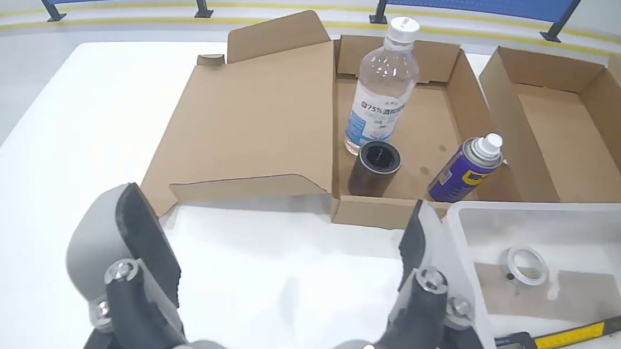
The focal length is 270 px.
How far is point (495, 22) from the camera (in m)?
2.038
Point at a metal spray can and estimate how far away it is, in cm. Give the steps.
Pixel: (477, 157)
Endpoints: (453, 156), (481, 181)
Size in the image = √((481 - 453)² + (181 - 156)²) = 38 px
Physical size ≈ 4.1 cm
Depth = focal length · physical size / size in the image = 270 · 4.1 / 38 = 29.1 cm
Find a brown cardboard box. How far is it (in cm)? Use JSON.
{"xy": [568, 119], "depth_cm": 43.5}
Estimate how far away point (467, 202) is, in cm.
25.8
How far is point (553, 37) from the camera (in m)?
1.985
